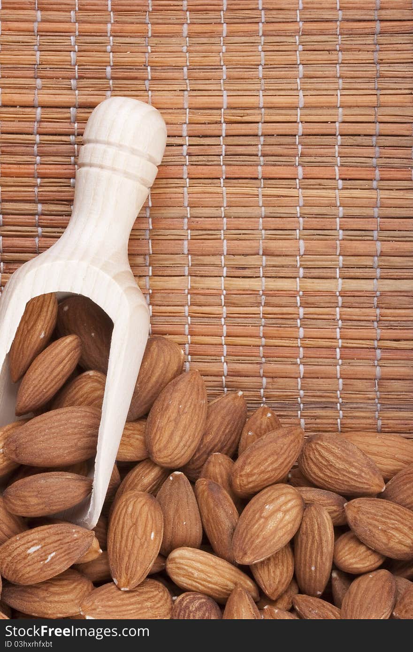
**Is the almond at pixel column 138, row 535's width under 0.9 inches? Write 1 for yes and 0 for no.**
1

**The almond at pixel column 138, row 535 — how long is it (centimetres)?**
2.3 centimetres

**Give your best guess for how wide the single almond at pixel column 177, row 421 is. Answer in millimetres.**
14 millimetres

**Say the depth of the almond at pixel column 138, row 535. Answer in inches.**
8.3 inches

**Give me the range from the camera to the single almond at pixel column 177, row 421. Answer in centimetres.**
22.3 centimetres

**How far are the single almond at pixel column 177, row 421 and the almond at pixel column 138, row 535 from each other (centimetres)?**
3.0 centimetres

